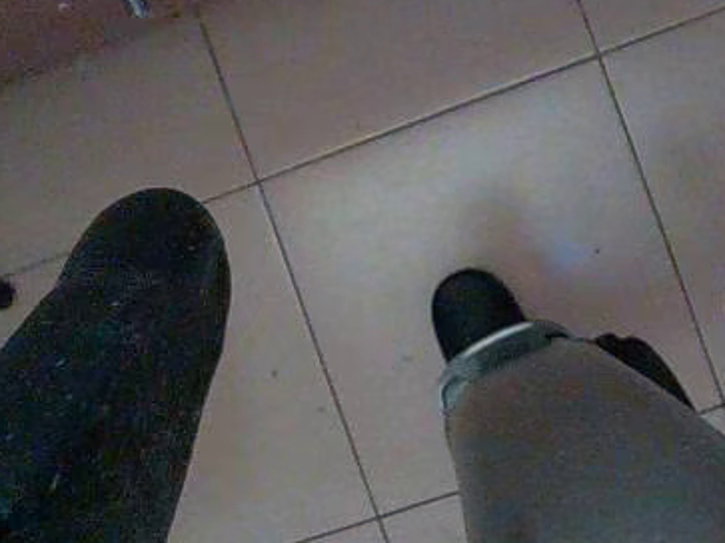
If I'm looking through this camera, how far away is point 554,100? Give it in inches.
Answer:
24.3 in
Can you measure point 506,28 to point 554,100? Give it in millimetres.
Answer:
68 mm
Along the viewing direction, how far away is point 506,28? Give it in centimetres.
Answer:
61.6 cm
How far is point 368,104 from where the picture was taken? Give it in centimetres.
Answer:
64.2 cm
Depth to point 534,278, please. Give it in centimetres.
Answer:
63.7 cm
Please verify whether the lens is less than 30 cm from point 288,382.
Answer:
No
